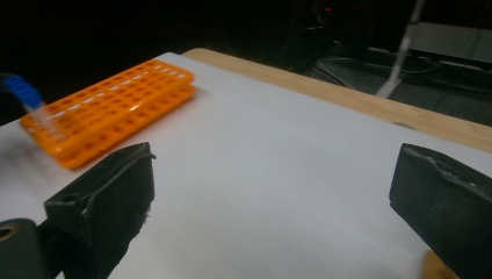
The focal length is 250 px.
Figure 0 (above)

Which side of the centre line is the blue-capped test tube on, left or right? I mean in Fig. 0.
left
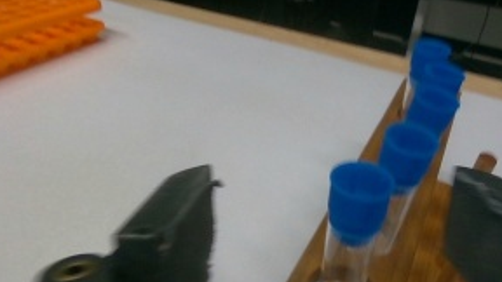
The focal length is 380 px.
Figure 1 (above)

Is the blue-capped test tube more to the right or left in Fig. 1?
right
